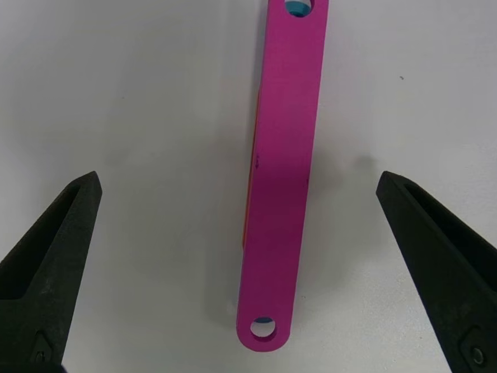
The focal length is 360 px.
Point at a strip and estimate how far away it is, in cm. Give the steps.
Location: (279, 185)
Edge pixels: (250, 171), (309, 177)
Apparent size = √((309 - 250)² + (177 - 171)²) = 59 px
Real size ≈ 2.0 cm
Depth = focal length · real size / apparent size = 360 · 2.0 / 59 = 12.2 cm
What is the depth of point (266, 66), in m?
0.116
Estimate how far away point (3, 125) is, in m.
0.139
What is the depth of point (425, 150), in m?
0.136
